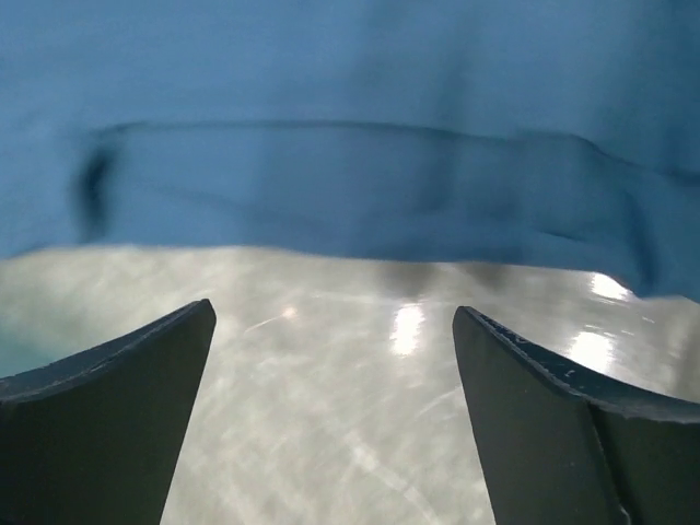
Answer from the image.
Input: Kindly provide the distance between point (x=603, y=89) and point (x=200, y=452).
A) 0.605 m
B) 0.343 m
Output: B)
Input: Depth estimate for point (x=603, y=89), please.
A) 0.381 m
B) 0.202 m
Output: B)
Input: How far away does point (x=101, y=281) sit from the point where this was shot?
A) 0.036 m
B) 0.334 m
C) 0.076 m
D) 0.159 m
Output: B)
